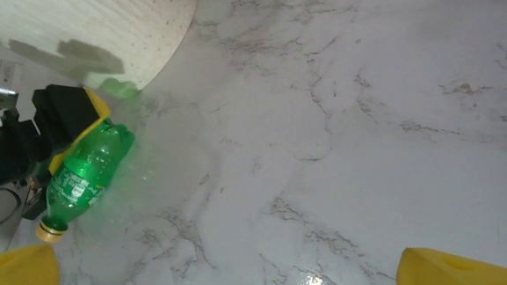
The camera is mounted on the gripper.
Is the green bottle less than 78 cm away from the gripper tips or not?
yes

